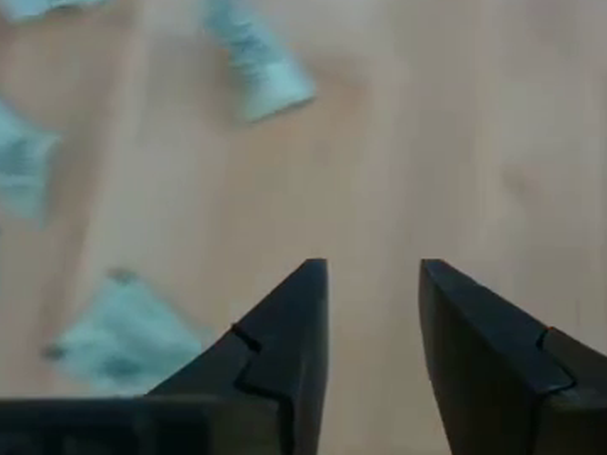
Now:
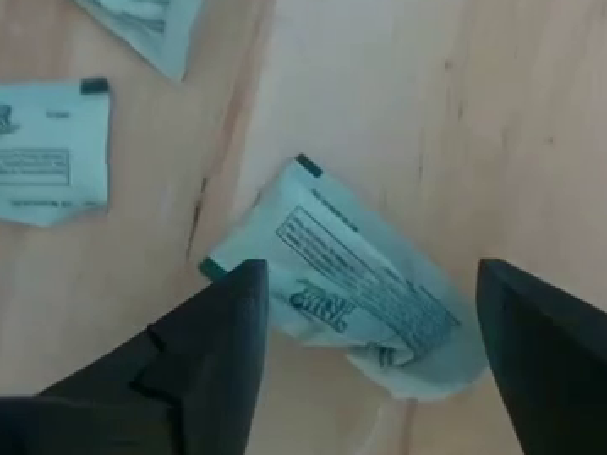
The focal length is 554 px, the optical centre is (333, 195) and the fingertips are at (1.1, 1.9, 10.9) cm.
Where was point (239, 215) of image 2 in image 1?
[75, 314]
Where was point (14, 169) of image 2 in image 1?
out of view
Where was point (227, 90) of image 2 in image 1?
[69, 229]
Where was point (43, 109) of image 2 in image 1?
out of view
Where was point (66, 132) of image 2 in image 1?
out of view
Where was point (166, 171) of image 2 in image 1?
[26, 287]
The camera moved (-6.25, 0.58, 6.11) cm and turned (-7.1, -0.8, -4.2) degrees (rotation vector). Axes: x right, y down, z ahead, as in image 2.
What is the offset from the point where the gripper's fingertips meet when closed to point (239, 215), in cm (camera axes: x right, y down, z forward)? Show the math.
In image 1: (75, 314)
Lens distortion: small
With the camera's turn undone = (75, 314) rotated by (7.1, 0.8, 4.2) degrees = (83, 225)
Shift in x = 83 - 239 = -156 px
Pixels from centre = 83 - 333 = -250 px
Depth = (focal length × move right - pixels from centre × move ahead) / shift = (554 × (-6.25) - (-250) × 6.11) / (-156) = (-3462.5 - (-1527.5)) / (-156) = -1935 / (-156) = 12.4 cm
Right of the camera = (x - centre x) × depth / focal length = (239 - 333) × 12.4 / 554 = -2.1 cm
Down from the camera = (y - centre y) × depth / focal length = (215 - 195) × 12.4 / 554 = 0.4 cm
Offset = (right, down, depth) - fingertips = (-2.1, 0.4, 12.4) - (1.1, 1.9, 10.9) = (-3.2, -1.5, 1.5) cm
Is that point where the fingertips would close? no
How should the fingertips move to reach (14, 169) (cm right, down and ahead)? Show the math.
In image 1: out of view, so can't triangulate
Estimated depth ≈ 12.1 cm
Right of the camera = (x - centre x) × depth / focal length = (14 - 333) × 12.1 / 554 = -7.0 cm
Down from the camera = (y - centre y) × depth / focal length = (169 - 195) × 12.1 / 554 = -0.6 cm
Offset = (right, down, depth) - fingertips = (-7.0, -0.6, 12.1) - (1.1, 1.9, 10.9) = (-8.1, -2.5, 1.2) cm
Is that point where the fingertips would close? no
